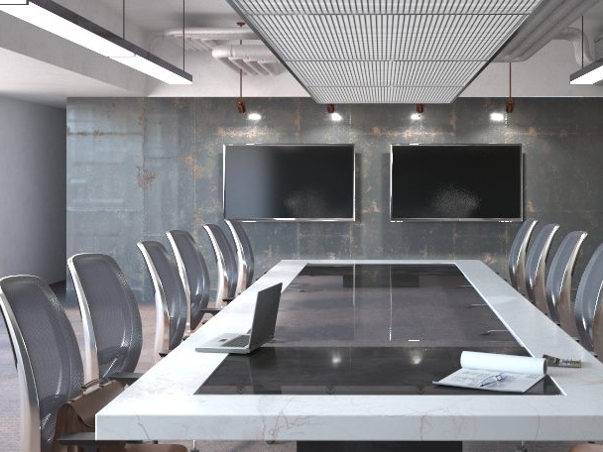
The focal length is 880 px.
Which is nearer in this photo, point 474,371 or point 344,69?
point 474,371

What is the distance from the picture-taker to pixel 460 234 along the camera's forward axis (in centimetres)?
1079

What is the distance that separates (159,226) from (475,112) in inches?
164

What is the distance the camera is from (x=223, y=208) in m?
10.9

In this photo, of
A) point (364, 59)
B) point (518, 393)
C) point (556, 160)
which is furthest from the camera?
point (556, 160)

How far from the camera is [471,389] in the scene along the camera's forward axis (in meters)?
3.31

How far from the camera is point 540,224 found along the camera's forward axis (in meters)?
10.7

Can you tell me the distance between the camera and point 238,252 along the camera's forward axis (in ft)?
26.1

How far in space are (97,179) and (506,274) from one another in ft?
17.1

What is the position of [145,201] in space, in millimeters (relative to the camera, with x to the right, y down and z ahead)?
(-1928, -308, 11127)

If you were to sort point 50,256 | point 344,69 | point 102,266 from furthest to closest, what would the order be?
point 50,256, point 344,69, point 102,266

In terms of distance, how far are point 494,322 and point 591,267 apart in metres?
0.85

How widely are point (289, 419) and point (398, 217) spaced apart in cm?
786

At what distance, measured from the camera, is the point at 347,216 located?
10781 mm

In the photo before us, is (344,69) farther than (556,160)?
No

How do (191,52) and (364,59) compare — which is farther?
(191,52)

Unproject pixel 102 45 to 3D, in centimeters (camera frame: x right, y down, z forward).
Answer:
(-136, -124, 611)

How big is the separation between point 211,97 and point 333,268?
403 cm

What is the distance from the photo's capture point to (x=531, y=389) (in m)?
3.29

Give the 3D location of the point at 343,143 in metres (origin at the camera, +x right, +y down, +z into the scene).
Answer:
(0.52, -1.03, 10.86)

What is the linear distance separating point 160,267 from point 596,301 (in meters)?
2.51

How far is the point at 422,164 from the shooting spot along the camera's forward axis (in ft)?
35.0

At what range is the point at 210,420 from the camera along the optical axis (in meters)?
3.02
